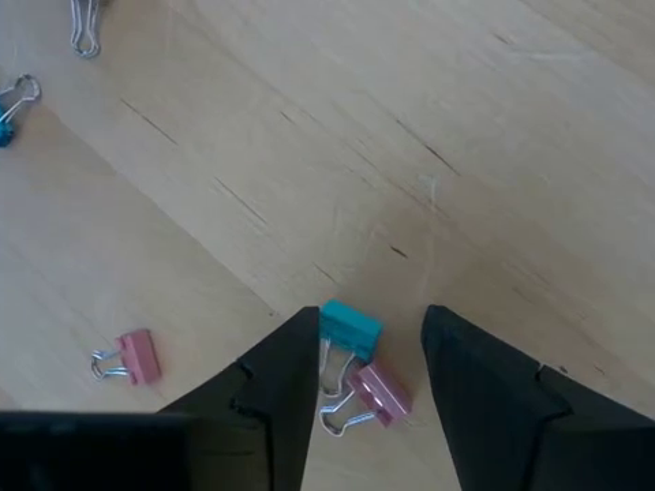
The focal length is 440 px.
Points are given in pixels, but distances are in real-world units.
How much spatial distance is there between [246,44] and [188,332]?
6.5cm

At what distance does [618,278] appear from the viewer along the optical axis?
0.253ft

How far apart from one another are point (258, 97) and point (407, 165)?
0.03 metres

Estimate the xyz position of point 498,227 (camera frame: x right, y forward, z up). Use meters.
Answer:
(0.032, 0.081, 0.003)

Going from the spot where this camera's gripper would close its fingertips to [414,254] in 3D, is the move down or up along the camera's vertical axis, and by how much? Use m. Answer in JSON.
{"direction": "up", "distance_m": 0.018}

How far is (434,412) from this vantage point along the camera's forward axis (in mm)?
92

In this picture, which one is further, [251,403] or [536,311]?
[536,311]

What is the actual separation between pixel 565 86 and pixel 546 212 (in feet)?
0.07

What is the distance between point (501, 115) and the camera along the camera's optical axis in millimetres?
78

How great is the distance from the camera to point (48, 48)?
104 mm

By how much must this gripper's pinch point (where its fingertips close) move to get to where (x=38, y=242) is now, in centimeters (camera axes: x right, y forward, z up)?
(-8.6, 0.4, 2.1)

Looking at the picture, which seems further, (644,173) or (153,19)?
(153,19)

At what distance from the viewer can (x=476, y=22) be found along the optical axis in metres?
0.08

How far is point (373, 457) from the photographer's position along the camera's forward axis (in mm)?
97

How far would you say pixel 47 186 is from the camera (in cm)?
11.1

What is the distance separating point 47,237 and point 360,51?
9.0 cm

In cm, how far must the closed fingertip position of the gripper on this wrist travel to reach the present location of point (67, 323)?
7.7

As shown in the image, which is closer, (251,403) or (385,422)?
(251,403)

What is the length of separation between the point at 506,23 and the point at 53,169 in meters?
0.11

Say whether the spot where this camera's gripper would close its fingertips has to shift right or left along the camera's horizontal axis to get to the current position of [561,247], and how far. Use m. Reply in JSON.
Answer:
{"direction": "right", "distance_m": 0.030}

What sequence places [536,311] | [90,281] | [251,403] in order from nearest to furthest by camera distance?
[251,403]
[536,311]
[90,281]

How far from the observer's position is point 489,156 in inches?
3.15

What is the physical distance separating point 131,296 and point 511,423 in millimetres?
86

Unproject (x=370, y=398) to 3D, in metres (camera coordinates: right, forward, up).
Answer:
(0.009, 0.095, -0.033)

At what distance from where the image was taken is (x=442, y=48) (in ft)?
0.26

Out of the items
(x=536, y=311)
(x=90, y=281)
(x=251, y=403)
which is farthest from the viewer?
(x=90, y=281)

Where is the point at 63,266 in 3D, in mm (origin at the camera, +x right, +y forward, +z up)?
(-67, 112, -5)
